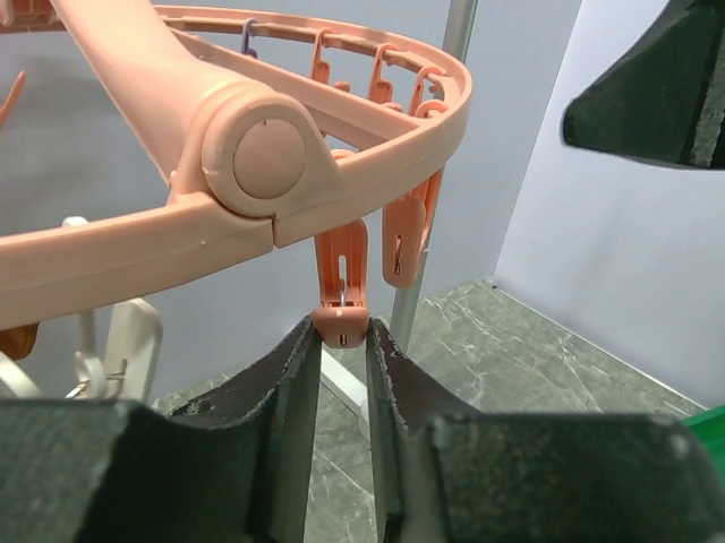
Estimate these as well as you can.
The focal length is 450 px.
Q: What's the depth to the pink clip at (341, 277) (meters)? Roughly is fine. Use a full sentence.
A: Looking through the camera, the pink clip at (341, 277) is about 0.14 m away.
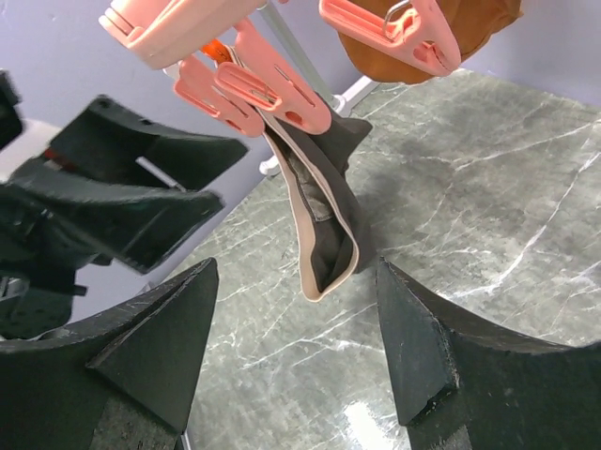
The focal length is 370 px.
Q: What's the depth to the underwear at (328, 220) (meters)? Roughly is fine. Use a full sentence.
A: Looking through the camera, the underwear at (328, 220) is about 0.42 m away.
